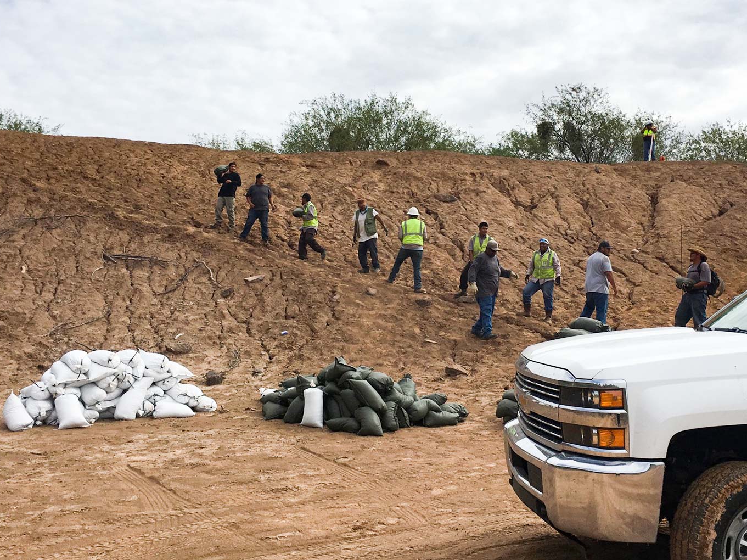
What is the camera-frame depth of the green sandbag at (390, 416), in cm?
940.6
